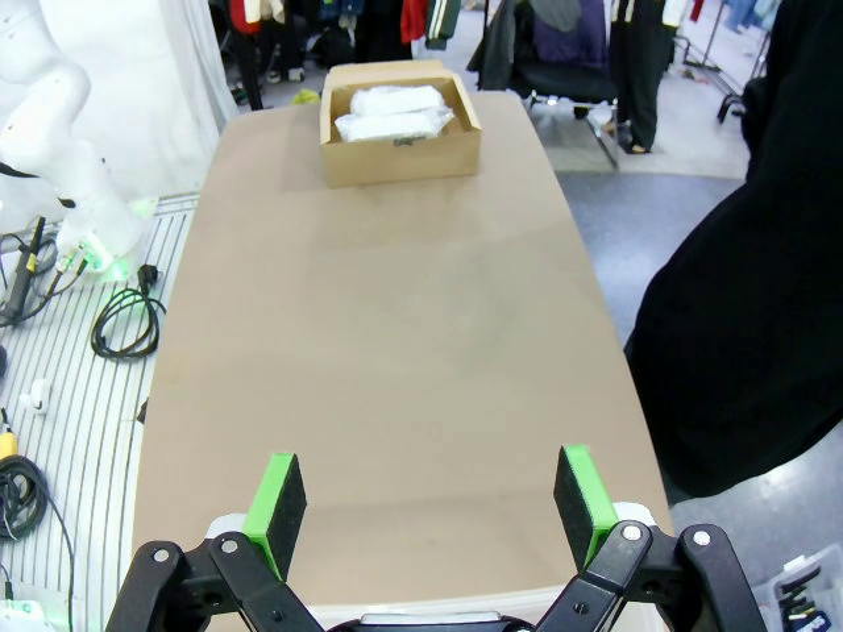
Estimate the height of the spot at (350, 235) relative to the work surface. about 0 mm
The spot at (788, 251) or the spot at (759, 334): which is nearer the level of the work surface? the spot at (759, 334)
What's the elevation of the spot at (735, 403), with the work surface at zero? about 32 mm
